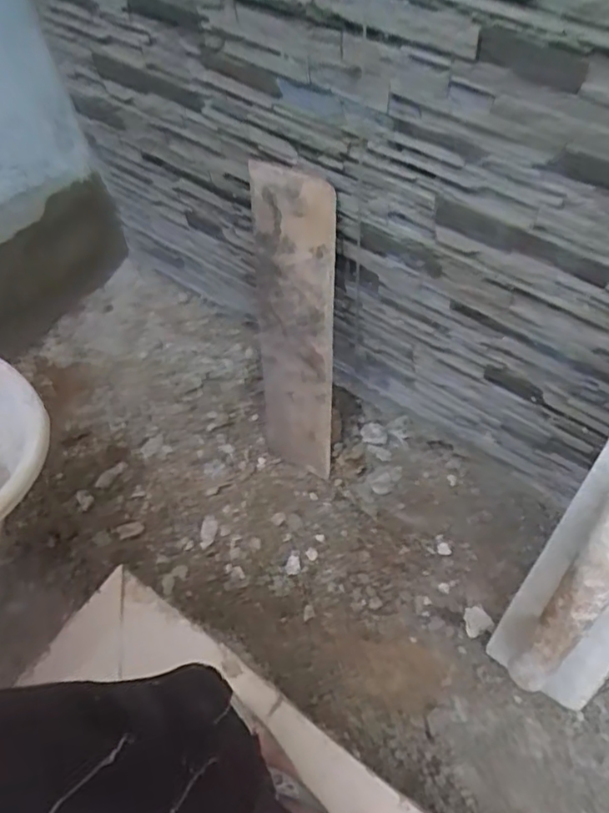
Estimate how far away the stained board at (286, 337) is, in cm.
72.1
